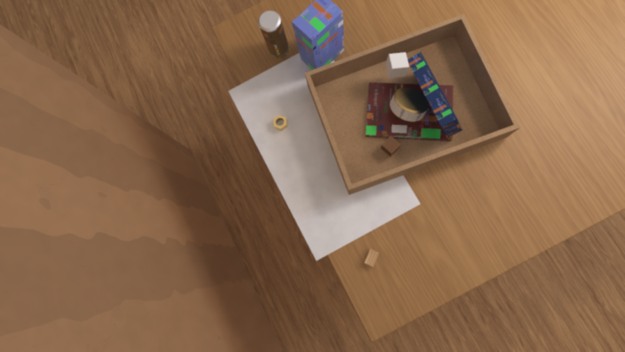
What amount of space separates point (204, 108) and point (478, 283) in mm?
1353

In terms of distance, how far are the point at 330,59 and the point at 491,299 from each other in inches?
44.07

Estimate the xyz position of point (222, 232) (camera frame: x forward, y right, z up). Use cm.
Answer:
(155.3, -35.7, -22.4)

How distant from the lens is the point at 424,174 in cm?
93.6

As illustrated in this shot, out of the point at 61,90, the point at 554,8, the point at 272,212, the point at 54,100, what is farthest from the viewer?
the point at 272,212

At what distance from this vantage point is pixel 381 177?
869 millimetres

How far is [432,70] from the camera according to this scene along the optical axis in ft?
3.221

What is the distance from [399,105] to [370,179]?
18.3cm

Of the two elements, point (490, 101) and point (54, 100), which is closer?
point (54, 100)

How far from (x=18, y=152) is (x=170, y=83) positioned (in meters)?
1.237

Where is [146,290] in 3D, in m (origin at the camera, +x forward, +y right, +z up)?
(0.815, -0.343, -0.236)

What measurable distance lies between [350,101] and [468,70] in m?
0.300

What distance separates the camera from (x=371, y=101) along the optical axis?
0.971 metres

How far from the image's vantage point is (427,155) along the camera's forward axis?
0.942 meters

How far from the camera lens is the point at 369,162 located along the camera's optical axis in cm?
95.1

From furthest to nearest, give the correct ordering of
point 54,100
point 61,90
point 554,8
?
point 554,8 → point 61,90 → point 54,100

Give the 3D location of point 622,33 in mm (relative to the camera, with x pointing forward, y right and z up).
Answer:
(959, 756, 348)

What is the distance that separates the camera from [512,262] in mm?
880

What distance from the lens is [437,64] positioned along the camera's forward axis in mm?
984

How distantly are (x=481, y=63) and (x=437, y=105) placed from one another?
0.168 m

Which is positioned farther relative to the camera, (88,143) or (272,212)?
(272,212)

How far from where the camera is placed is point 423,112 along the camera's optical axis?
0.897 meters
